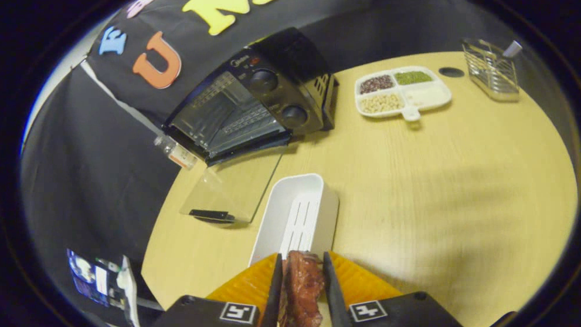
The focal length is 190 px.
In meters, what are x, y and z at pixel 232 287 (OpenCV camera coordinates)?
(-0.034, 0.078, 0.079)

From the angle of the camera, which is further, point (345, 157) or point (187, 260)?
point (187, 260)

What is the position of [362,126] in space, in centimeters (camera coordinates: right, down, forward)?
(11.3, -7.0, 28.1)

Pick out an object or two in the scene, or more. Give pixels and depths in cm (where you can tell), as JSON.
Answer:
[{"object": "wire basket", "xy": [491, 70]}, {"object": "white rectangular tray", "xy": [281, 210], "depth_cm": 22.5}, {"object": "small clear bottle", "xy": [175, 151]}, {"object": "round wooden table", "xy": [450, 190], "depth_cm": 13.6}, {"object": "black toaster oven", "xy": [251, 104], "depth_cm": 52.8}]

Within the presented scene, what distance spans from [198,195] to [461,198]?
0.54m

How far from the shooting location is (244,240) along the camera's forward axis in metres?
0.25

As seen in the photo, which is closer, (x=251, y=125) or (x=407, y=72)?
(x=407, y=72)

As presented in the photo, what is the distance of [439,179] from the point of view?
0.15m

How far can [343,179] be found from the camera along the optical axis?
231mm

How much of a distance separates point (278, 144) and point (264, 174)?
6.8 centimetres

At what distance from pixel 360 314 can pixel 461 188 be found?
0.17m

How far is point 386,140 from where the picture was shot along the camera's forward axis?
234 mm

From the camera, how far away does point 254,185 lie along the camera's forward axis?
33.5 centimetres

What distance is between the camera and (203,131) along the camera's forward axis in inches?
18.03

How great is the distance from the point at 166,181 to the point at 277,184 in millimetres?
856

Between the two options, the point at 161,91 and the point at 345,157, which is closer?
the point at 345,157

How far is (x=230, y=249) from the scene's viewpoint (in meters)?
0.26

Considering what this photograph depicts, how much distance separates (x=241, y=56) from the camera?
0.20 metres
